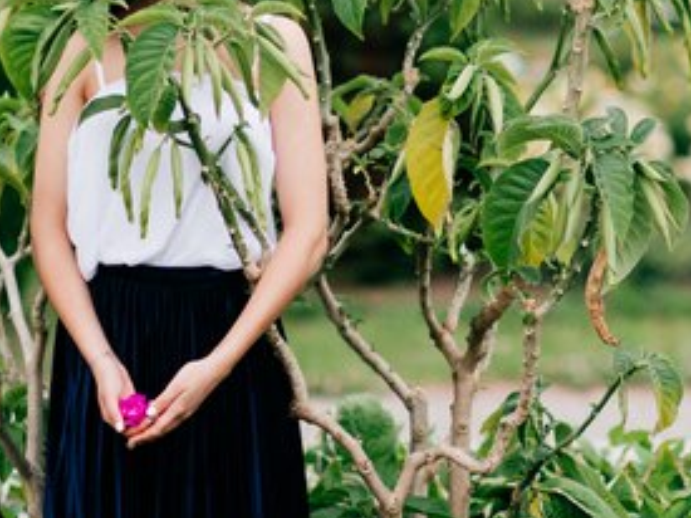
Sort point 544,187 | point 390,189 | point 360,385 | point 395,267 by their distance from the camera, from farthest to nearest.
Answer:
point 395,267 > point 360,385 > point 390,189 > point 544,187

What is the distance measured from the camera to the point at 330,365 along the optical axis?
7231 mm

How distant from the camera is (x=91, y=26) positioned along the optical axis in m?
2.73

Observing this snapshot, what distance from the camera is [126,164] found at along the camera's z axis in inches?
108

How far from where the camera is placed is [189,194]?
312 cm

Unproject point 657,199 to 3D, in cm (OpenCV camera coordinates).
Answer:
(49, -9, 290)

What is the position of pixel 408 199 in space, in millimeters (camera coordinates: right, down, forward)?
(112, -106, 3351)

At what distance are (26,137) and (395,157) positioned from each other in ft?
2.25

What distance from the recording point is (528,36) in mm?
18381

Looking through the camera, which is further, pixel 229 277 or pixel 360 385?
pixel 360 385

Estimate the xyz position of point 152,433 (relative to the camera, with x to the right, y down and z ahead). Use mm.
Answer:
(-302, 274, 2984)

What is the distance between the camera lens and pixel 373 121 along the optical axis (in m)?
3.56

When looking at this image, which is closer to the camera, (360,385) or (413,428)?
(413,428)

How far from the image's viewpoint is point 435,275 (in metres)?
8.90

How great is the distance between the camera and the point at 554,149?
291 centimetres

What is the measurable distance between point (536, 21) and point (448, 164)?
1590 centimetres

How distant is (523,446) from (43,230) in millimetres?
1081

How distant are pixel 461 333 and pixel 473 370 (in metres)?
4.53

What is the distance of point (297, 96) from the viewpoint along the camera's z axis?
10.0 ft

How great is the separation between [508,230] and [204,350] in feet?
1.89

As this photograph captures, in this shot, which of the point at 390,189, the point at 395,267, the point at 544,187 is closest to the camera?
the point at 544,187

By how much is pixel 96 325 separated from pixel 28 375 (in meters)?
0.41
